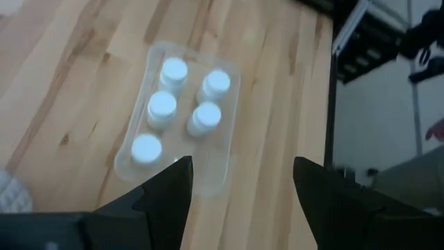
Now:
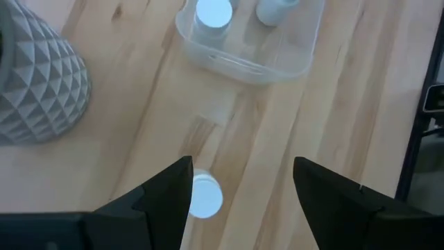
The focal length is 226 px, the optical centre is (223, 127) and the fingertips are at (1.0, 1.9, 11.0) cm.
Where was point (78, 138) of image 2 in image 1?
out of view
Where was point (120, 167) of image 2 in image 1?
out of view
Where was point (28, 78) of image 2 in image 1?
out of view
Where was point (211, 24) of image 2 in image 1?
[144, 159]
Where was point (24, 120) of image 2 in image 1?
out of view
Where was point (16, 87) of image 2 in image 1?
out of view
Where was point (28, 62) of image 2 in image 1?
out of view
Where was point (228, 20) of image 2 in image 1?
[158, 154]
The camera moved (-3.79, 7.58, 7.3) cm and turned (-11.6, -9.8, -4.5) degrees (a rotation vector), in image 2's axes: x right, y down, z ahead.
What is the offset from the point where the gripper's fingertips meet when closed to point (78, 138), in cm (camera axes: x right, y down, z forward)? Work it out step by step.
Same point in image 1: out of view, so can't triangulate
Estimated depth ≈ 26.1 cm
Right of the camera ≈ -17.1 cm
Down from the camera ≈ 1.3 cm
From the fingertips = (right, down, depth) - fingertips = (-17.1, 1.3, 26.1) - (1.0, 1.9, 11.0) = (-18.1, -0.6, 15.1) cm
Between the fingers? no
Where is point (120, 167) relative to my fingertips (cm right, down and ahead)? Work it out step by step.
Same point in image 1: out of view, so can't triangulate
Estimated depth ≈ 26.8 cm
Right of the camera ≈ -12.4 cm
Down from the camera ≈ 4.7 cm
From the fingertips = (right, down, depth) - fingertips = (-12.4, 4.7, 26.8) - (1.0, 1.9, 11.0) = (-13.4, 2.8, 15.8) cm
Between the fingers? no
